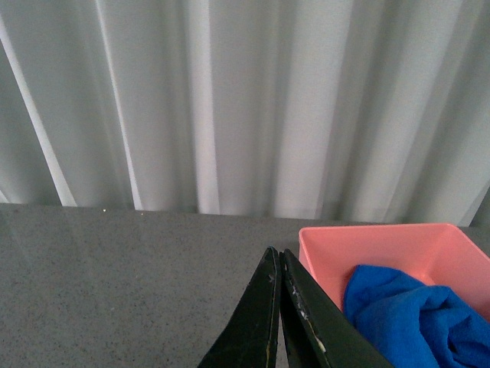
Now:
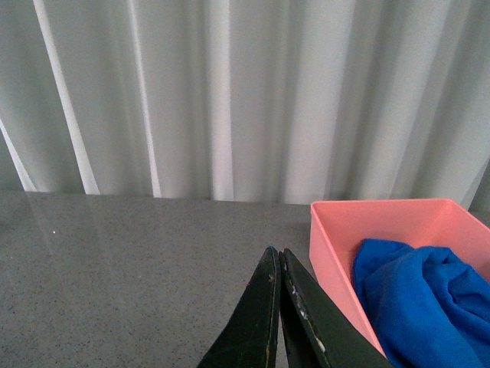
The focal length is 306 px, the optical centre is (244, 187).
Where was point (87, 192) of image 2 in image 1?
[63, 204]
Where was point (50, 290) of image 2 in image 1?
[12, 326]
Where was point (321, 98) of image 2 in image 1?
[313, 109]
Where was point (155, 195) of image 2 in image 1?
[136, 208]
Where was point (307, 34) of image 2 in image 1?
[298, 39]
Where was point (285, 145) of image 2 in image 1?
[274, 156]
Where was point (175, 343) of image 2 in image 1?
out of view
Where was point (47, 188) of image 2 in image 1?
[19, 200]
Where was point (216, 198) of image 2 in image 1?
[201, 210]
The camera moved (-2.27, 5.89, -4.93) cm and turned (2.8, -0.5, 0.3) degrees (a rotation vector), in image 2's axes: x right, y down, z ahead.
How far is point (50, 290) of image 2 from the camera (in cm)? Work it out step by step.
In image 1: (12, 326)
Lens distortion: small
With the camera's turn undone = (12, 326) rotated by (-2.8, 0.5, -0.3) degrees = (11, 345)
Shift in y = 345 - 290 = 55 px
Pixels from centre = 345 - 187 = 158 px
Depth = (focal length * move down - pixels from centre * move ahead) / shift = (306 * 5.89 - 158 * (-4.93)) / 55 = (1802.34 - (-778.94)) / 55 = 2581.28 / 55 = 46.9 cm
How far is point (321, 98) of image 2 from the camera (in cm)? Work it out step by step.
In image 1: (313, 109)
Lens distortion: small
With the camera's turn undone = (313, 109) rotated by (-2.8, 0.5, -0.3) degrees = (315, 124)
Shift in y = 124 - 98 = 26 px
Pixels from centre = 124 - 187 = -63 px
Depth = (focal length * move down - pixels from centre * move ahead) / shift = (306 * 5.89 - (-63) * (-4.93)) / 26 = (1802.34 - 310.59) / 26 = 1491.75 / 26 = 57.4 cm
